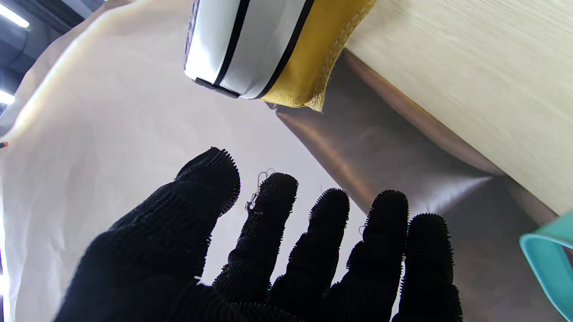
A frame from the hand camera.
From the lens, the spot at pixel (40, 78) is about 848 mm away.
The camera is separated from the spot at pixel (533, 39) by 222 mm.
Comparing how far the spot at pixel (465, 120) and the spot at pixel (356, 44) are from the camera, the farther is the spot at pixel (356, 44).
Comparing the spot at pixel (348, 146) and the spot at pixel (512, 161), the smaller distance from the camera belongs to the spot at pixel (512, 161).
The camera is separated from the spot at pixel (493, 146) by 361 mm.
